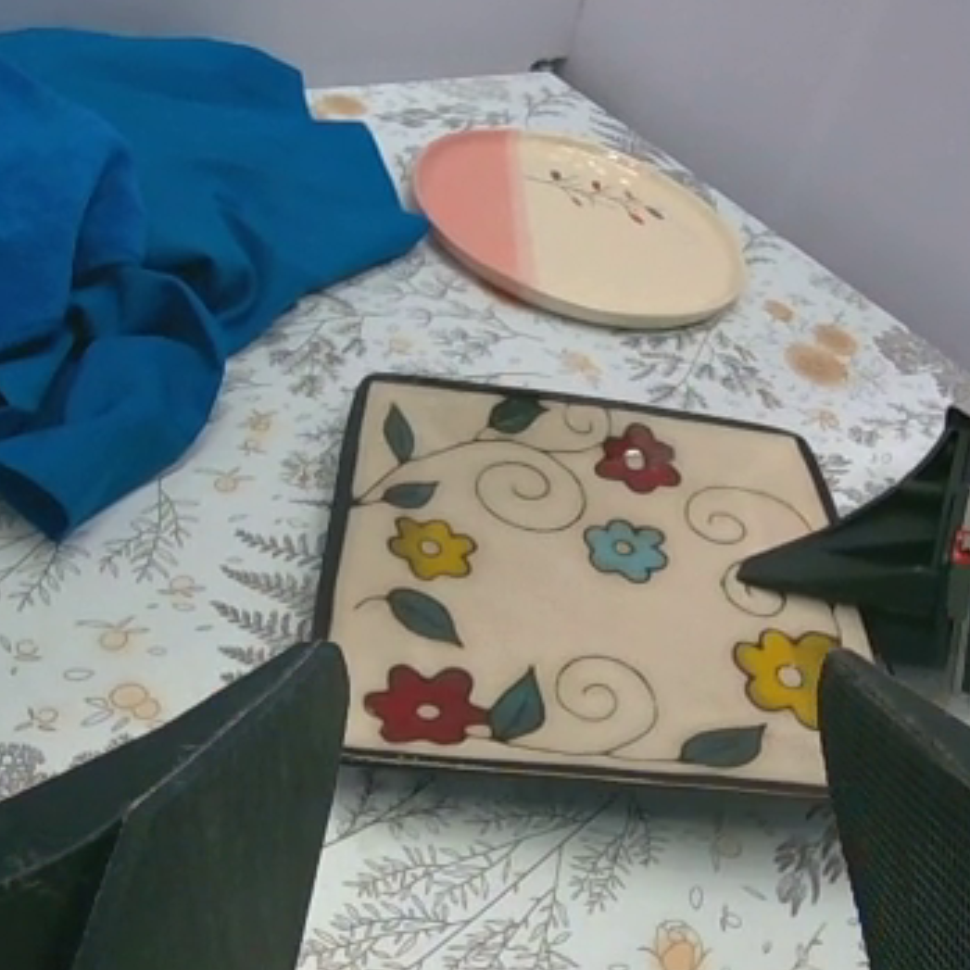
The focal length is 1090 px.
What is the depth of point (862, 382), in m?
0.642
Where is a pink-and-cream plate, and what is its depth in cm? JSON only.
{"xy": [565, 223], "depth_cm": 65.7}
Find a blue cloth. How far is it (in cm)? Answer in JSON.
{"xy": [23, 237], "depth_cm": 40.6}
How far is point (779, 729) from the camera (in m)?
0.388
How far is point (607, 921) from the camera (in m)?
0.344
